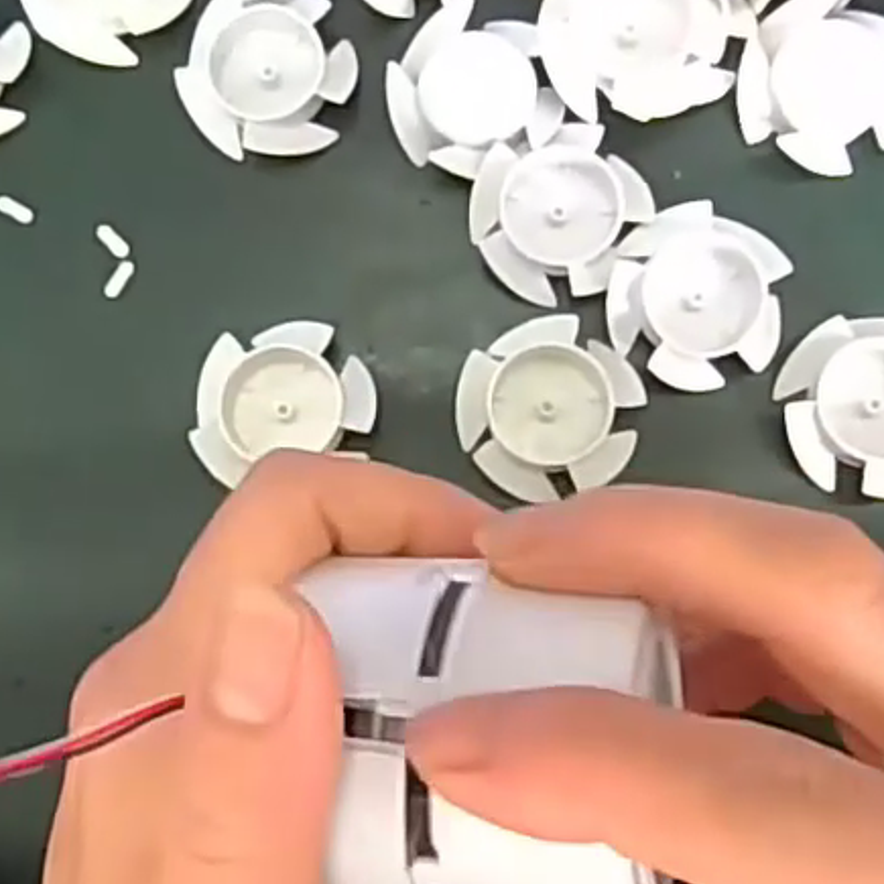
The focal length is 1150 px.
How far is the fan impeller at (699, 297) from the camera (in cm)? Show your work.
Edges: (701, 201), (701, 393)
Actual size: about 4.4 cm
Size in the image = 393 - 201 = 192 px
Depth = focal length * actual size / size in the image = 1150 * 4.4 / 192 = 26.4 cm
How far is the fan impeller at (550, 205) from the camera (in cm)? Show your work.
Edges: (469, 213), (654, 213)
Actual size: about 4.3 cm
Size in the image = 654 - 469 = 185 px
Depth = focal length * actual size / size in the image = 1150 * 4.3 / 185 = 26.7 cm
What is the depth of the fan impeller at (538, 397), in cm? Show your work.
Edges: (453, 404), (646, 404)
Actual size: about 4.4 cm
Size in the image = 646 - 453 = 193 px
Depth = focal length * actual size / size in the image = 1150 * 4.4 / 193 = 26.2 cm
